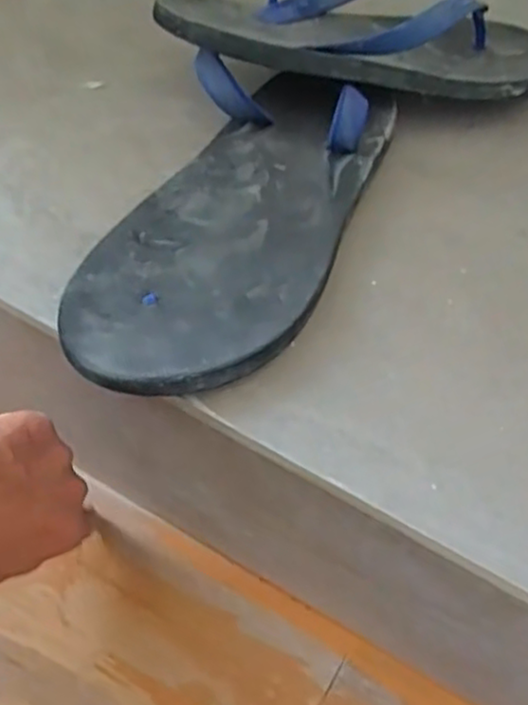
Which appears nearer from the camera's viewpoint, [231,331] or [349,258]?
[231,331]

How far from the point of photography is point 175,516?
0.473m

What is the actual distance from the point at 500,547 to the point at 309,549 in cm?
11.9

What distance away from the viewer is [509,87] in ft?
1.504

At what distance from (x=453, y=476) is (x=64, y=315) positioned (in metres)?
0.202

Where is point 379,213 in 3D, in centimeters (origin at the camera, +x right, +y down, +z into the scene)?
(7.0, -8.3, 42.8)

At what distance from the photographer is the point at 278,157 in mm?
437

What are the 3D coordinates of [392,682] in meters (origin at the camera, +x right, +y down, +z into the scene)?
(0.082, 0.209, 0.446)

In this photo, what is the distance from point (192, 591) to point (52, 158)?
0.292m

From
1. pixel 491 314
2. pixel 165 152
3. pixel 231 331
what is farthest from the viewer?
pixel 165 152

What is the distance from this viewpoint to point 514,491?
328 mm

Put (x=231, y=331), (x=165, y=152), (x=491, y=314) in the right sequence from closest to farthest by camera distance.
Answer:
(x=231, y=331)
(x=491, y=314)
(x=165, y=152)

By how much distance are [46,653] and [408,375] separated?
286mm

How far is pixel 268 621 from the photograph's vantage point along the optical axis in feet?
1.510

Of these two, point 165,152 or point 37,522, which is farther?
point 165,152

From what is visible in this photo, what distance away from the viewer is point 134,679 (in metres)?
0.438

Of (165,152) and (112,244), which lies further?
(165,152)

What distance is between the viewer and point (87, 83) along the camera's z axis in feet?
1.604

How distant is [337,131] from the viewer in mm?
433

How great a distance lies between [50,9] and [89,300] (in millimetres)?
309

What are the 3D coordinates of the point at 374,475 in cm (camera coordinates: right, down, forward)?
(5.2, 5.8, 33.0)

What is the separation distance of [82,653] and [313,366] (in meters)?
0.244

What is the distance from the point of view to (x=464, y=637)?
369mm
